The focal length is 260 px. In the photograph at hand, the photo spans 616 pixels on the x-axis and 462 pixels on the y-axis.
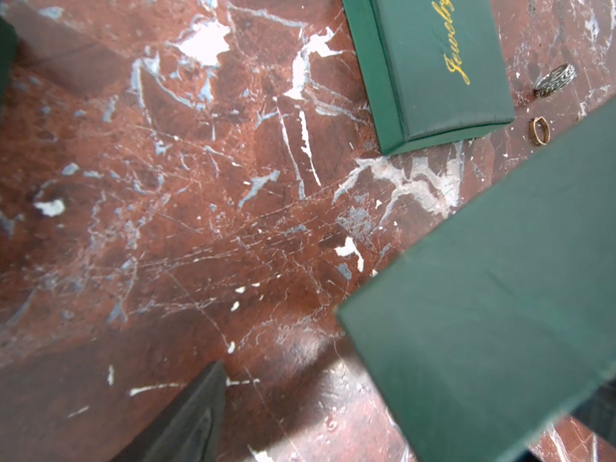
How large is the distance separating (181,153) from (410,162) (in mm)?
112

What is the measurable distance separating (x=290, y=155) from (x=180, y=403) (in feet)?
0.301

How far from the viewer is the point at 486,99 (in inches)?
5.16

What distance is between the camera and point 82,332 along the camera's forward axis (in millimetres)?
90

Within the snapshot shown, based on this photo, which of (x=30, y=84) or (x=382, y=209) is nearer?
(x=30, y=84)

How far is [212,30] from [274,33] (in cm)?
2.6

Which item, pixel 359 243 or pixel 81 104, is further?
pixel 359 243

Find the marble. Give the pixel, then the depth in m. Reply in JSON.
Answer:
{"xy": [200, 200], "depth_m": 0.104}

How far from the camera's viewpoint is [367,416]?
0.397 feet

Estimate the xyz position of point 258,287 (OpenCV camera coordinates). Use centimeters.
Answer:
(-2.0, 2.2, 10.9)

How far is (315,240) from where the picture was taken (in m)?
0.119

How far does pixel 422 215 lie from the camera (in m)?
0.140

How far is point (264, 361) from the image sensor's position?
0.108 metres

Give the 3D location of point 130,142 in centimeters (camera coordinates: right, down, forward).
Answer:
(-6.3, -3.0, 9.8)

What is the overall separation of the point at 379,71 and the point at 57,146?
0.415 ft

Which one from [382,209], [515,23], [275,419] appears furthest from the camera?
[515,23]

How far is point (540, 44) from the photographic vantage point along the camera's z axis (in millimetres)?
190

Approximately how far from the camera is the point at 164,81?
0.103 metres
